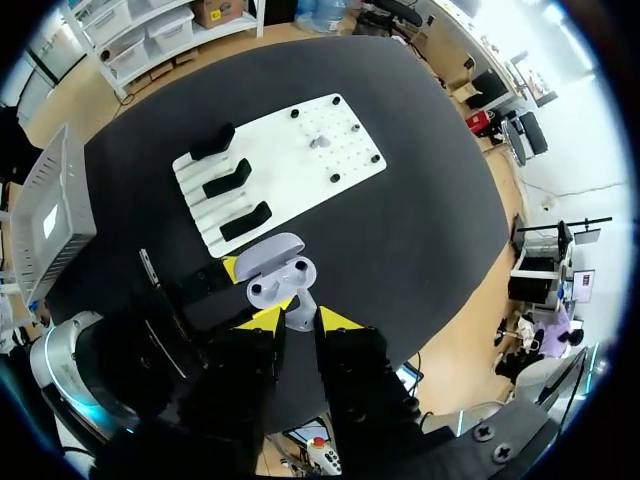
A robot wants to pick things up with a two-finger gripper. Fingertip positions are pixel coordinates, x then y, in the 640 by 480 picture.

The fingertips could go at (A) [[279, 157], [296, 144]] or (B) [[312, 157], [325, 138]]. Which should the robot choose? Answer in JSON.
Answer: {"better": "B", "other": "misses"}

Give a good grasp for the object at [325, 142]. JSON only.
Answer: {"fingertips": [[309, 137], [328, 154]]}

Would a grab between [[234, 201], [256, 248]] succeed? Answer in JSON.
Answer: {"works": true}

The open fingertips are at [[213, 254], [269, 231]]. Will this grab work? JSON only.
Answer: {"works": false, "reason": "slips"}

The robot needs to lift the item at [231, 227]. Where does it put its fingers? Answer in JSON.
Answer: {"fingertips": [[238, 209], [254, 238]]}

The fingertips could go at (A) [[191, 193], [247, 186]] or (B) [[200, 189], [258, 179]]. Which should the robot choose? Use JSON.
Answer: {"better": "B", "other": "finger_hits_object"}

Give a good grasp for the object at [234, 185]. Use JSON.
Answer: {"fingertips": [[222, 171], [236, 197]]}

